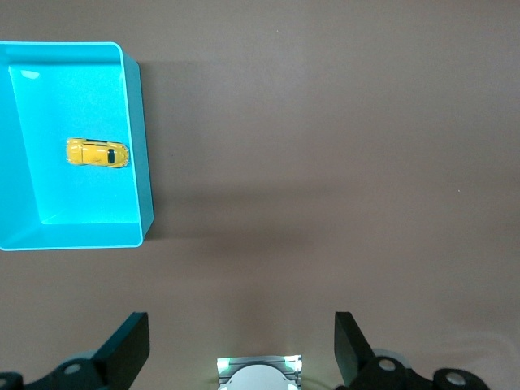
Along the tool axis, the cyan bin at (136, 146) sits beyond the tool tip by 36 centimetres.
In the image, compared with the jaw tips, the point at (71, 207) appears higher.
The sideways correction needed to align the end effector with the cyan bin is 20 centimetres left.
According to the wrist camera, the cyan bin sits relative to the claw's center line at 12 centimetres up.
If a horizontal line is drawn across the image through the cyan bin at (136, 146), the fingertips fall below it.
